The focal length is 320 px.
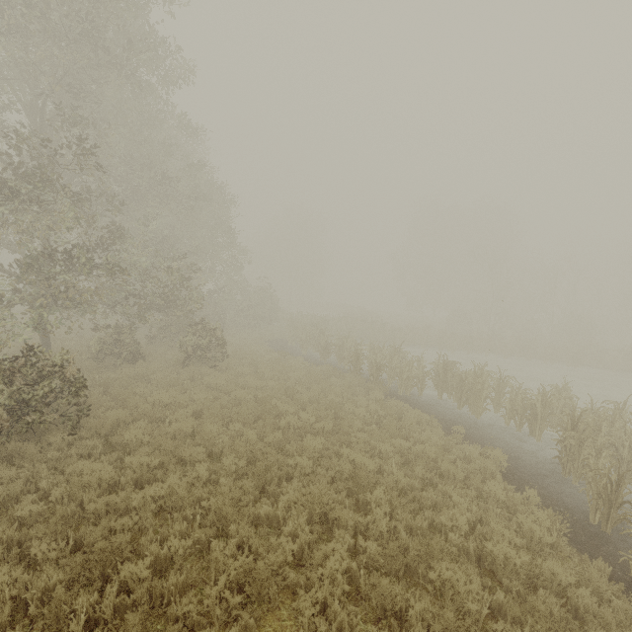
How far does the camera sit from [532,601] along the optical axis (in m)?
4.40

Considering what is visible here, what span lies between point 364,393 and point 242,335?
11.9m

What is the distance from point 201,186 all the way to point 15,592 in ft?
68.4

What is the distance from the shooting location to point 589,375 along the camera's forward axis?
72.4 feet

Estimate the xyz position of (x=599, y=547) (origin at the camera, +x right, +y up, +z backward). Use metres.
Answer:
(5.63, -4.59, -6.27)

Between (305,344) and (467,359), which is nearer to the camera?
(305,344)

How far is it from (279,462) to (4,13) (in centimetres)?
1547

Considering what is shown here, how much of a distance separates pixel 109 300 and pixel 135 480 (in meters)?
11.8

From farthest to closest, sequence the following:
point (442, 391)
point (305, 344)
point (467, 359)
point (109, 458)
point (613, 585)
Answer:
1. point (467, 359)
2. point (305, 344)
3. point (442, 391)
4. point (109, 458)
5. point (613, 585)

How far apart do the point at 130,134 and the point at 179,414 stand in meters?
14.0

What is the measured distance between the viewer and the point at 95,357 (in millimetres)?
13578

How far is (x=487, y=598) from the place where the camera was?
4816 mm

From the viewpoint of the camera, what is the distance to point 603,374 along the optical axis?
22.6m

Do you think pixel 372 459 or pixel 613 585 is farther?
pixel 372 459

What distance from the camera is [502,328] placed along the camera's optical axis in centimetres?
3244

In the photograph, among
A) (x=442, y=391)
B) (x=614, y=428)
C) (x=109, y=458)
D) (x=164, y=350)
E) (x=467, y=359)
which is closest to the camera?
(x=109, y=458)

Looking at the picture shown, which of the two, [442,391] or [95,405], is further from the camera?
[442,391]

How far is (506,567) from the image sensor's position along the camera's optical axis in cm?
521

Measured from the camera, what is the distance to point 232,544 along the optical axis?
17.0 ft
